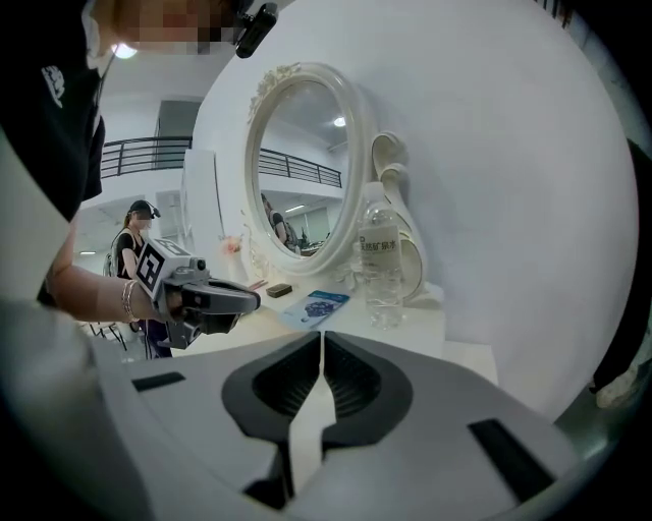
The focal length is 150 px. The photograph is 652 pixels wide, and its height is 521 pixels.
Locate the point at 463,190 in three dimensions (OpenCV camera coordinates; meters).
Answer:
(0.239, -0.116, 0.202)

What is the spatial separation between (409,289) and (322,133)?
432 mm

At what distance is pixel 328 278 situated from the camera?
0.40 meters

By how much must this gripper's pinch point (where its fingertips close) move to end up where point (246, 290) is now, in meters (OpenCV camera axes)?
(-0.108, -0.004, 0.100)

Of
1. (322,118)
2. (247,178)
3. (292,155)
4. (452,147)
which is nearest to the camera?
(452,147)

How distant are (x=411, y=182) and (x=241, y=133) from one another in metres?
0.93

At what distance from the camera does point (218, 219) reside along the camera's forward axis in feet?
3.70

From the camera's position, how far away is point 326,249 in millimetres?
359

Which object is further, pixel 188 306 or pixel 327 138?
pixel 327 138

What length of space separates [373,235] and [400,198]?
0.12 meters

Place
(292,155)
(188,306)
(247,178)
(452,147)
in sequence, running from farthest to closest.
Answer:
(247,178) > (292,155) > (452,147) > (188,306)

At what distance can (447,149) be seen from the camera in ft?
0.64

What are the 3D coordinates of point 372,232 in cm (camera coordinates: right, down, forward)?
(6.4, -3.4, 20.5)

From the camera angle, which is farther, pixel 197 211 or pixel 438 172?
pixel 197 211

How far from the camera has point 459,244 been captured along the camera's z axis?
0.23 meters

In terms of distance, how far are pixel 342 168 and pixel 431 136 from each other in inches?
7.83

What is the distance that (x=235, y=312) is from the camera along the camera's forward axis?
0.601ft

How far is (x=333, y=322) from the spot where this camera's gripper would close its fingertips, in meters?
0.19

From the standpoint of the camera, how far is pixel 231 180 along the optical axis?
2.791 ft

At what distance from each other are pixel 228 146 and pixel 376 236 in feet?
3.93

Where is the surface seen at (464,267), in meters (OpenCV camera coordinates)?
(0.257, 0.018, 0.228)

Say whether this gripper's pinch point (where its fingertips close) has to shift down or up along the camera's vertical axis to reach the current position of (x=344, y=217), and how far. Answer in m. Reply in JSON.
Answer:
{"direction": "up", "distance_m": 0.135}

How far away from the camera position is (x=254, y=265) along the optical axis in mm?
633

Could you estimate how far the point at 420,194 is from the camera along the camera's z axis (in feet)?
0.83

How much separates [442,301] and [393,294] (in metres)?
0.11

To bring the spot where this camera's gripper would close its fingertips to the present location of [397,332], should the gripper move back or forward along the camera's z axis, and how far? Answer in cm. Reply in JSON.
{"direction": "forward", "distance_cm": 11.3}

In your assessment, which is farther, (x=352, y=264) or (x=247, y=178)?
(x=247, y=178)
